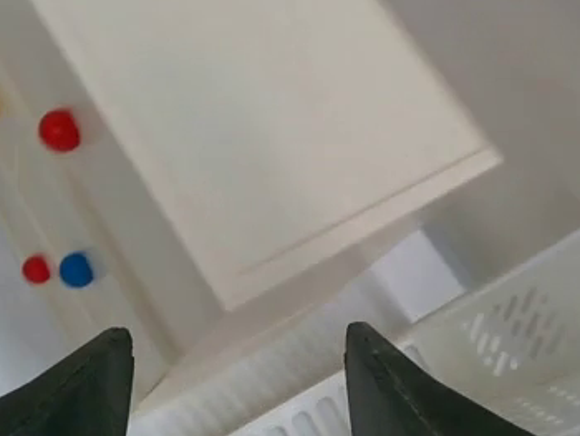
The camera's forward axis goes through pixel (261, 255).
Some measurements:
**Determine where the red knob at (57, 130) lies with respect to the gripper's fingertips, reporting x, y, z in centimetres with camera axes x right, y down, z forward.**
(-8.3, -7.3, 13.2)

